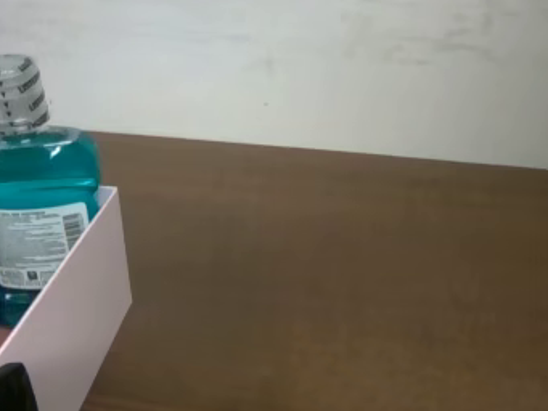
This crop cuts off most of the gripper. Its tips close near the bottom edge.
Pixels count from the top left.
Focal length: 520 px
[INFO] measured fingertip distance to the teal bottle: 23.7 cm
